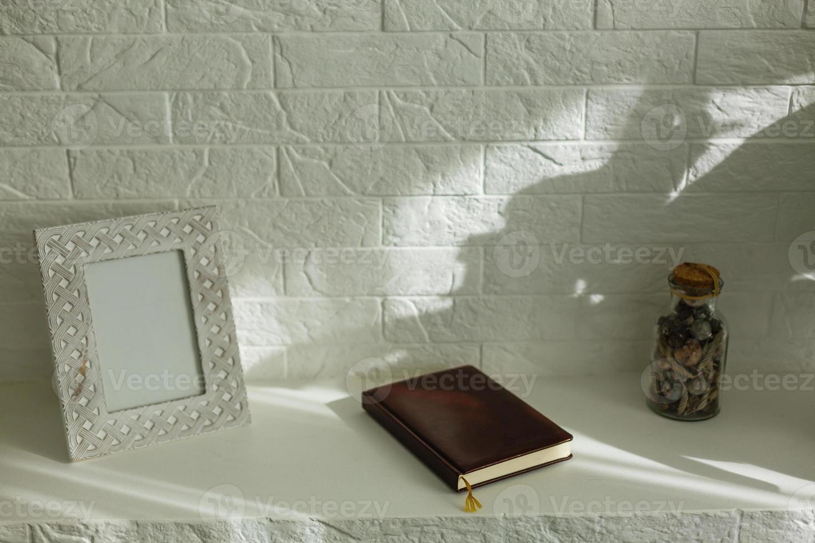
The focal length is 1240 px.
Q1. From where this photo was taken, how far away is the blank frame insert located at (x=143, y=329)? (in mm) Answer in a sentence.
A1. The blank frame insert located at (x=143, y=329) has a depth from the camera of 1224 mm.

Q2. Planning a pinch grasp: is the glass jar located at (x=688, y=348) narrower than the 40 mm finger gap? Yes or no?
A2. No.

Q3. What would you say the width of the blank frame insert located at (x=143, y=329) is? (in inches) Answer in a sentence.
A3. From the image, the width of the blank frame insert located at (x=143, y=329) is estimated at 3.8 in.

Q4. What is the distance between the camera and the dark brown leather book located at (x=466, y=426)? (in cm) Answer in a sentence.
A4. In this image, the depth of the dark brown leather book located at (x=466, y=426) is roughly 119.9 cm.

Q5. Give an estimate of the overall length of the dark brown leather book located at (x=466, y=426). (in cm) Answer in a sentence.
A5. From one end to the other, the dark brown leather book located at (x=466, y=426) is roughly 21.0 cm.

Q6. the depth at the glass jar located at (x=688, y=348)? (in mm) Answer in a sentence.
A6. The camera is separated from the glass jar located at (x=688, y=348) by 1226 mm.

